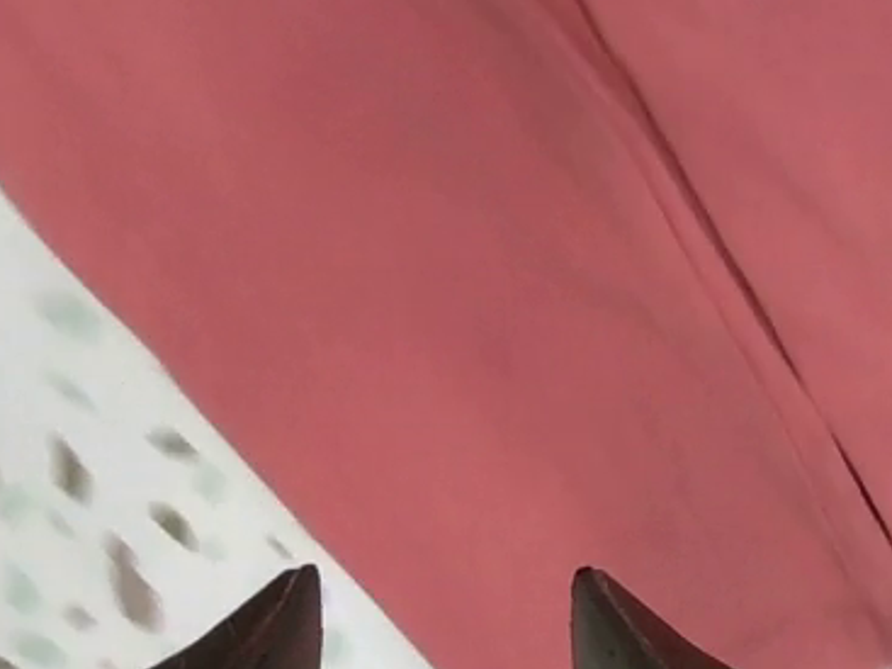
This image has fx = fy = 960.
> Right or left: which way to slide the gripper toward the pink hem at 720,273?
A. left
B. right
B
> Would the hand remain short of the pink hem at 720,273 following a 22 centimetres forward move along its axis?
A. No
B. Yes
A
